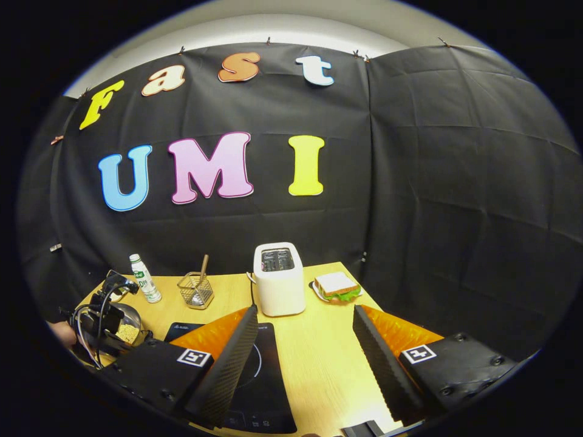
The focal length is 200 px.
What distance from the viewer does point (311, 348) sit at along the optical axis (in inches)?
13.91

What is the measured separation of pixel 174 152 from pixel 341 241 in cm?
97.5

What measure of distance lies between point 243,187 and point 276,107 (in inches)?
18.55

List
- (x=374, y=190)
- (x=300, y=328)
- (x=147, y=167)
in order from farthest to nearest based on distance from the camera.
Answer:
(x=374, y=190) → (x=147, y=167) → (x=300, y=328)

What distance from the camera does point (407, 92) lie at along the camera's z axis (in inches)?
26.89

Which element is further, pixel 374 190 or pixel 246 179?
pixel 374 190

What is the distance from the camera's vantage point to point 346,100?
87.1 centimetres

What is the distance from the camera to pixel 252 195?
85.3 cm

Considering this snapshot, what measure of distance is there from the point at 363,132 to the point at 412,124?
285 mm

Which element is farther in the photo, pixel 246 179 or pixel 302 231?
pixel 302 231

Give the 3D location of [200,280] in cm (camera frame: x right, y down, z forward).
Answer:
(-29.5, 22.0, 54.7)

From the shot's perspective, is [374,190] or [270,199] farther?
[374,190]

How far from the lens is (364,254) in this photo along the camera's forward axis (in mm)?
1071

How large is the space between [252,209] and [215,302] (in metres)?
0.482

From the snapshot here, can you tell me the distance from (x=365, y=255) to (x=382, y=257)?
127 mm

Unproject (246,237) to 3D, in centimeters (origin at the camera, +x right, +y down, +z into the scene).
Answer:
(-20.7, 9.9, 88.4)

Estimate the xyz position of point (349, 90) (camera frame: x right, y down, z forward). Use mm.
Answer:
(320, -854, 864)

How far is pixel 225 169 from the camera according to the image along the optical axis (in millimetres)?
801

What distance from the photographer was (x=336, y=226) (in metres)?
0.981

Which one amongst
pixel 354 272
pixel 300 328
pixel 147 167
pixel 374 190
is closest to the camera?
pixel 300 328

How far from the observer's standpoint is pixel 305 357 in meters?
0.324

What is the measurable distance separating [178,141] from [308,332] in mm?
965

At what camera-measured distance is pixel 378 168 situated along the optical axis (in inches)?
36.38
